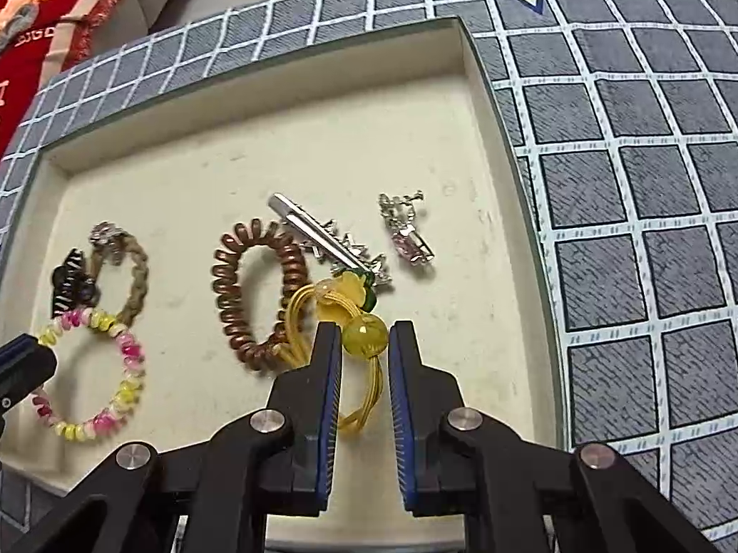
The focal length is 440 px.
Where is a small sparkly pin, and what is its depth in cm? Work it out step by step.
Location: (398, 211)
Edge pixels: (400, 197), (412, 263)
Size in the image = √((412 − 400)² + (263 − 197)²) = 67 px
Actual size ≈ 2.8 cm
Distance from the camera = focal length × actual size ÷ size in the image = 440 × 2.8 ÷ 67 = 18.4 cm
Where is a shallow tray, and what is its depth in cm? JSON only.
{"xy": [394, 111], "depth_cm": 21.5}
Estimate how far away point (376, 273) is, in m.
0.174
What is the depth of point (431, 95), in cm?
21.4
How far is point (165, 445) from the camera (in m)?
0.164
